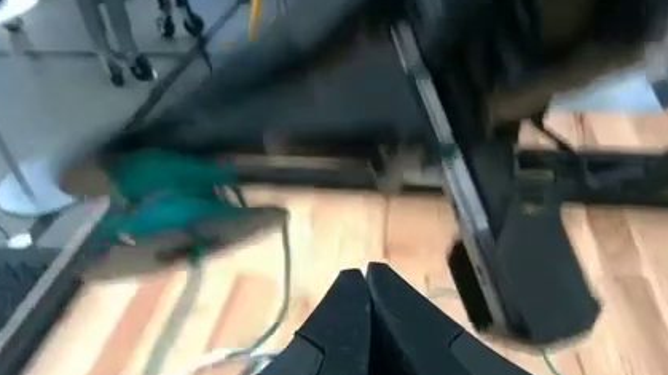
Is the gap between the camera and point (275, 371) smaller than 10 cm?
yes
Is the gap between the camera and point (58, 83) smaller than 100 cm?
no
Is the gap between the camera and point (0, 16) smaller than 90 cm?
no
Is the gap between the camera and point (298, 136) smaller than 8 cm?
no
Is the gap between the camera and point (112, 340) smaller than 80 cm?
yes
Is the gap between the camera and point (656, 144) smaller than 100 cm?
yes
